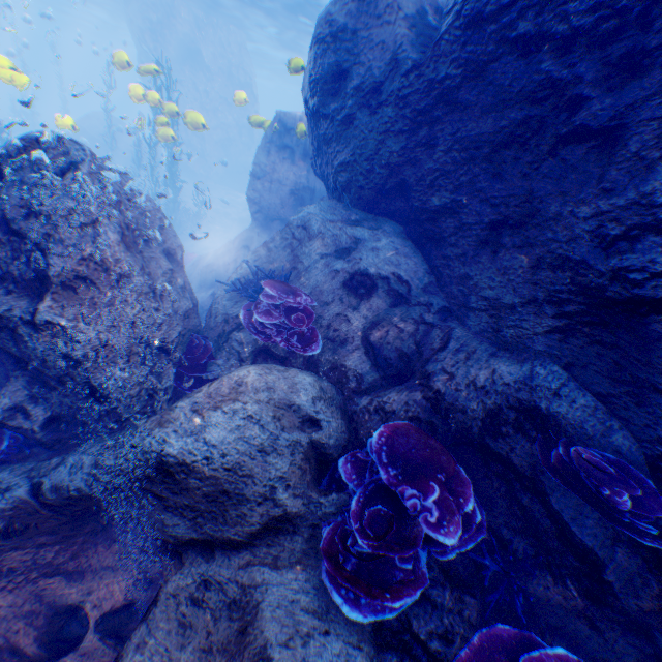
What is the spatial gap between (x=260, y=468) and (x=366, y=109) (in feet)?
18.1

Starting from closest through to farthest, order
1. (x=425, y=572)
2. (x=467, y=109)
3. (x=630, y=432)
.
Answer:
(x=425, y=572) → (x=630, y=432) → (x=467, y=109)

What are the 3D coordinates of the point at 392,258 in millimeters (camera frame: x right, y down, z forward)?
(1032, -1223, 5551)

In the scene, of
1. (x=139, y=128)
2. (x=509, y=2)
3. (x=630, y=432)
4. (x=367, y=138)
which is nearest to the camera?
(x=630, y=432)

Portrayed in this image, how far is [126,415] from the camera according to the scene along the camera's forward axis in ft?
12.8

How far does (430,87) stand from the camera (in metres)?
4.41

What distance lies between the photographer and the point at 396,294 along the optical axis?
5.34 metres

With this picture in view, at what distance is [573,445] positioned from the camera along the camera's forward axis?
330cm

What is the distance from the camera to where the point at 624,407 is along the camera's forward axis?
10.5ft

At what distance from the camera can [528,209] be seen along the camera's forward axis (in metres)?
3.88

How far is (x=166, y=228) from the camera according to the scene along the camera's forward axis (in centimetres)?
507

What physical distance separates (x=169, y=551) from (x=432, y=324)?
4126mm

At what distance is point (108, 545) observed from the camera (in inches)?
161

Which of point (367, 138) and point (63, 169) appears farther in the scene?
point (367, 138)

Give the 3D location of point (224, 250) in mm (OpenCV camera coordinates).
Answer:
(-3629, -2744, 11328)

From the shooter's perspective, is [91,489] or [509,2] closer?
[91,489]

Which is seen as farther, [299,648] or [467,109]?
[467,109]

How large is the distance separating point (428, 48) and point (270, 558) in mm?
6295

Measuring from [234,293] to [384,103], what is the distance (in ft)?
12.5

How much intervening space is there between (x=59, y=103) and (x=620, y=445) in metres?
116

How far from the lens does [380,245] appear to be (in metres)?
5.71

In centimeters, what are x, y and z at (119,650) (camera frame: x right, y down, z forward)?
(-217, 327, 340)

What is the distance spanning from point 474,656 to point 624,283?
323 cm
